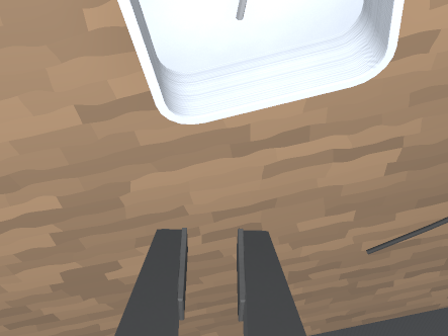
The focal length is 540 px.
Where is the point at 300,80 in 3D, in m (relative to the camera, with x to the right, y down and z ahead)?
(0.041, -0.047, 0.294)

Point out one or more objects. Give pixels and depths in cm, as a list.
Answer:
- tray (283,30): 30.1 cm

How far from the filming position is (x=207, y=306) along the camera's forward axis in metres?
0.593

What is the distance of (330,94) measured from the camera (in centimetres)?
35.4

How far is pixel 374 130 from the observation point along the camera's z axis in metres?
0.393

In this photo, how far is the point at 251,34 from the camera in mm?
298

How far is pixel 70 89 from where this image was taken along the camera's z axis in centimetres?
30.8

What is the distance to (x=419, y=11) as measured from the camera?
1.026 feet

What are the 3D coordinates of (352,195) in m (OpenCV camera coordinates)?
(0.109, 0.024, 0.461)

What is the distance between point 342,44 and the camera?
305 mm

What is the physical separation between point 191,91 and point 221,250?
229 mm

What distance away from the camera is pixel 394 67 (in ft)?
1.133
